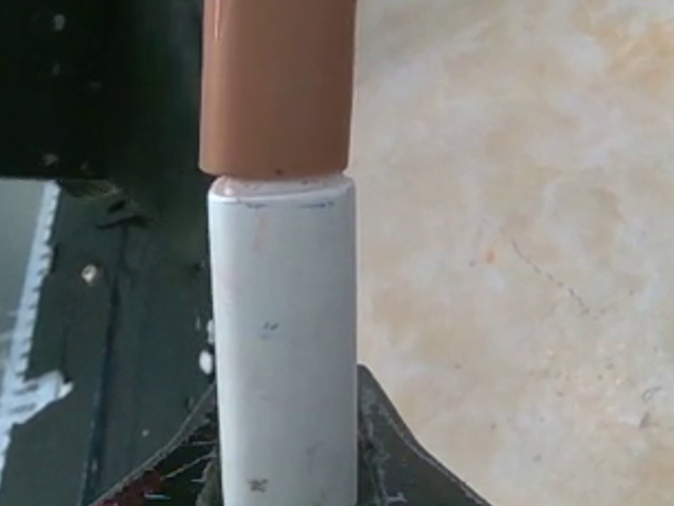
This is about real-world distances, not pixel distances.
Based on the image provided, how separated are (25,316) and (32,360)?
3.2 cm

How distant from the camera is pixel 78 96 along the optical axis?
0.163 meters

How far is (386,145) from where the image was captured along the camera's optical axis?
467 millimetres

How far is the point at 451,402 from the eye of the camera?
37.6 cm

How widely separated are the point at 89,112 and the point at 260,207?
9.8cm

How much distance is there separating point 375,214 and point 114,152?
0.291m

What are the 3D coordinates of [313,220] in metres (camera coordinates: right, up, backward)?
(-0.002, 0.003, -0.076)

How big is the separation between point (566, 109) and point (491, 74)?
1.93 inches

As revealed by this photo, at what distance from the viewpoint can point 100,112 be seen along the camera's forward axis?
16.4 centimetres

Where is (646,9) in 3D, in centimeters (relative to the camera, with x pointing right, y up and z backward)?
(14.1, 11.1, -43.8)

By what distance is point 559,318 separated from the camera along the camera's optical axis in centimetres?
37.5

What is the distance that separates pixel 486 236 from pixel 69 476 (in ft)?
0.714

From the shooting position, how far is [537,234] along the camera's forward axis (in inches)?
15.74

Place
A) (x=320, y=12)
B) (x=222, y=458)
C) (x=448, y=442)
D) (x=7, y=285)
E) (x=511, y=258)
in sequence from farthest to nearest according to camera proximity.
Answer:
(x=7, y=285), (x=511, y=258), (x=448, y=442), (x=222, y=458), (x=320, y=12)

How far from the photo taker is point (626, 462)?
0.332 meters

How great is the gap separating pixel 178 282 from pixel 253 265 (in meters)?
0.407

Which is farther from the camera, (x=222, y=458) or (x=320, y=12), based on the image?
(x=222, y=458)

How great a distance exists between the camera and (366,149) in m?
0.472

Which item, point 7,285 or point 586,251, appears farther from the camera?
point 7,285

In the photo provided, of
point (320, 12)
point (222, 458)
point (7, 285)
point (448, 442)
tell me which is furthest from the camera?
point (7, 285)

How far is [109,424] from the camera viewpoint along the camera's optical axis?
445mm

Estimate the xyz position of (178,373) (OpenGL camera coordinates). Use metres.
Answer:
(-0.074, -0.056, -0.445)

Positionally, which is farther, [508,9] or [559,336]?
[508,9]
